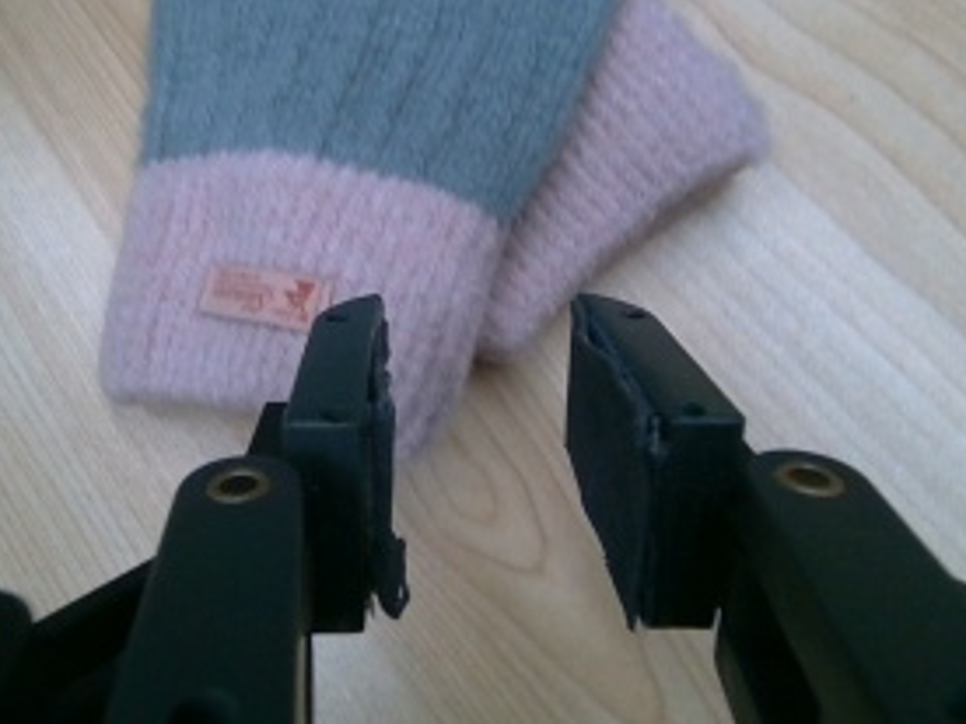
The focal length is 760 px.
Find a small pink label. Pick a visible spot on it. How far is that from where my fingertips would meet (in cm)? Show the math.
Where the fingertips would meet: pixel (475, 348), depth ~ 11.2 cm
Small pink label: pixel (264, 295), depth ~ 15.2 cm
Ahead = object depth - fingertip depth = 15.2 - 11.2 = 4.0 cm
Right of the fingertips ~ -3.9 cm
Down from the fingertips ~ -0.8 cm
Distance = sqrt(ahead**2 + right**2 + down**2) = sqrt(4.0**2 + (-3.9)**2 + (-0.8)**2) = 5.6 cm
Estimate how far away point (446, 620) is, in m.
0.153
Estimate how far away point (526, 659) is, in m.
0.150
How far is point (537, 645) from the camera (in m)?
0.150
